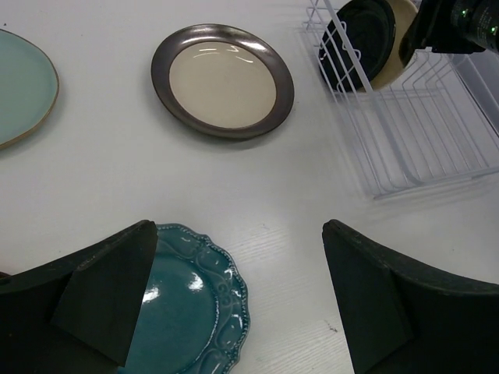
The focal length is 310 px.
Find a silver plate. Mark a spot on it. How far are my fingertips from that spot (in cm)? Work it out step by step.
Where the fingertips would meet: at (239, 224), depth: about 14.9 cm
Silver plate: at (196, 34), depth: about 49.1 cm
Forward = object depth - fingertip depth = 49.1 - 14.9 = 34.2 cm
Right of the fingertips: about -8.3 cm
Down from the fingertips: about -27.1 cm
Straight-line distance = sqrt(forward^2 + right^2 + down^2) = sqrt(34.2^2 + (-8.3)^2 + (-27.1)^2) = 44.4 cm
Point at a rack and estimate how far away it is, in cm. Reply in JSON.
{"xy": [418, 132], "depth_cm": 58.0}
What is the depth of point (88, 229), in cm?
36.2
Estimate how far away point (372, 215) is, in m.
0.480
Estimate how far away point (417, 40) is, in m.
0.372
